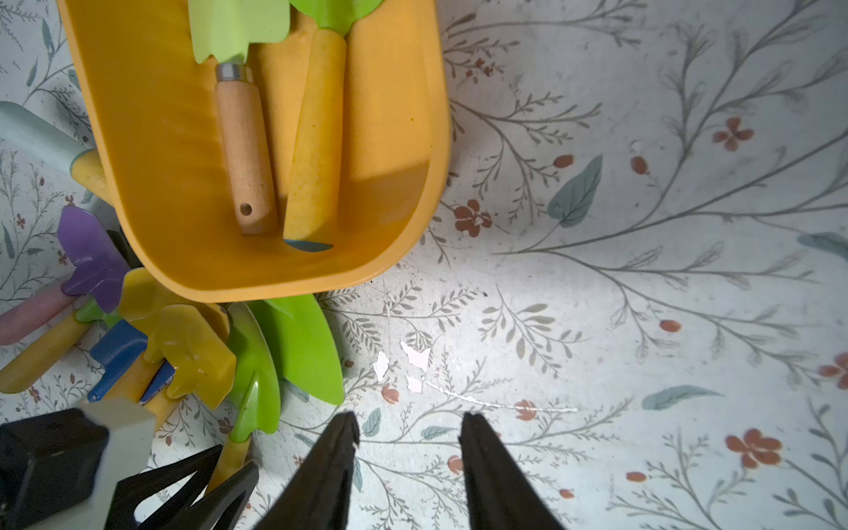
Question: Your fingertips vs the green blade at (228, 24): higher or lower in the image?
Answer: The fingertips are lower in the image.

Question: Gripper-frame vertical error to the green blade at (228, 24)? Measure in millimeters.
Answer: The gripper should go 123 millimeters up.

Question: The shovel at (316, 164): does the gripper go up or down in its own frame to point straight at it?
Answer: Move up.

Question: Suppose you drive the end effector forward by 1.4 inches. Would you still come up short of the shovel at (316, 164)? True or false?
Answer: True.

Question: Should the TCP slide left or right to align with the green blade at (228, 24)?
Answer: Left, that's it.

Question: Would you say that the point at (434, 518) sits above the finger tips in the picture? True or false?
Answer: False.

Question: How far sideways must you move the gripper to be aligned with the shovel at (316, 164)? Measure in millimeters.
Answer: For the shovel at (316, 164): 48 millimeters left.

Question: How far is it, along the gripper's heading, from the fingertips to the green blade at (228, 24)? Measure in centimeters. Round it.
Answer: About 14 centimeters, forward only.

